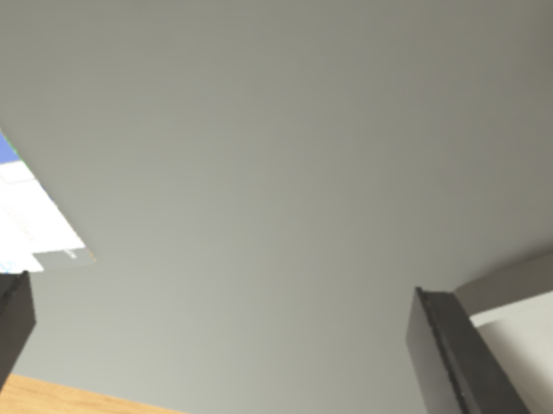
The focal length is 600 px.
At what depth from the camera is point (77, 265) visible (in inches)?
8.28

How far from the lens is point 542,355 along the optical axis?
205 millimetres

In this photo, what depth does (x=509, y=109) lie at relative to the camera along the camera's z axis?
14.2cm

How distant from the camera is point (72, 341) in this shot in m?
0.25

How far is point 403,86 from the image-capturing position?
142mm

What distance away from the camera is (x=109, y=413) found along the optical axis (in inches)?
91.86

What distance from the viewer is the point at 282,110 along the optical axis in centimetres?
15.1

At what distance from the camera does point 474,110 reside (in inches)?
5.66

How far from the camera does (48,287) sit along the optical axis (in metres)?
0.23

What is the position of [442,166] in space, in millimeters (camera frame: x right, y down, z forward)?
(43, -11, 157)
